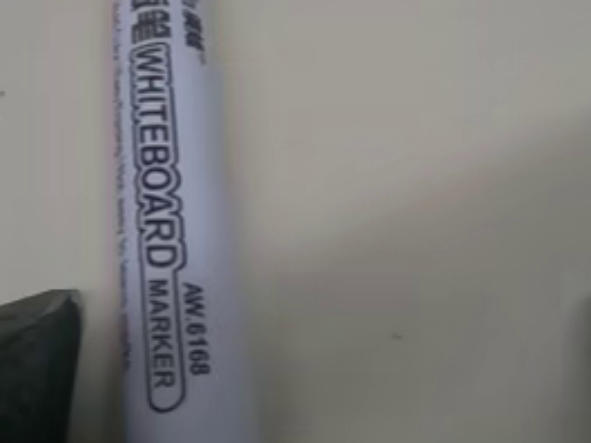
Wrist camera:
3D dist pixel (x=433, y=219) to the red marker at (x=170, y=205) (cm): 3.5
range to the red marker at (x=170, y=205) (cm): 10.6
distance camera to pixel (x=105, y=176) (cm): 12.2
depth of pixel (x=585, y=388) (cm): 10.4
